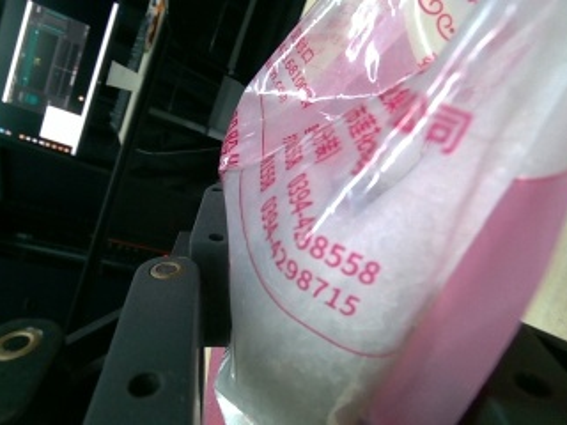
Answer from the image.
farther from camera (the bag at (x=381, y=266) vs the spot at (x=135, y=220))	The spot at (x=135, y=220).
